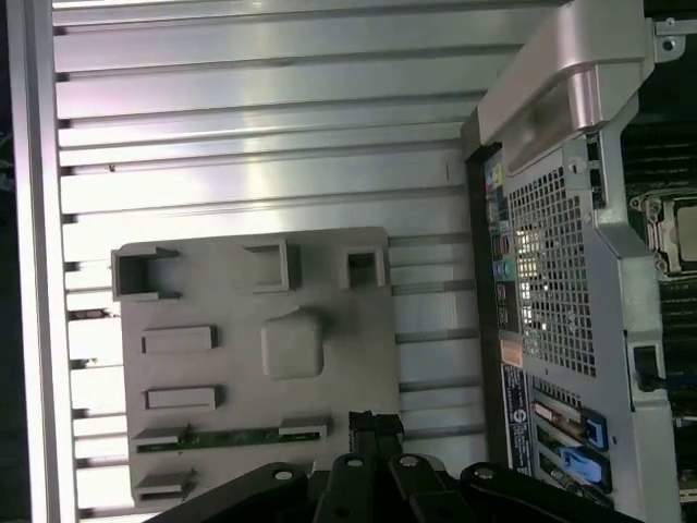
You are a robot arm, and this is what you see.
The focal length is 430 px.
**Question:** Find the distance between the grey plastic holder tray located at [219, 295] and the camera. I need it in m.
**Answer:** 0.344 metres

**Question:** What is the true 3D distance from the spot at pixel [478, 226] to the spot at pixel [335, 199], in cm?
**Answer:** 11.6 centimetres

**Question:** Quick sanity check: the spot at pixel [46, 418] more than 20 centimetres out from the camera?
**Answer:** Yes

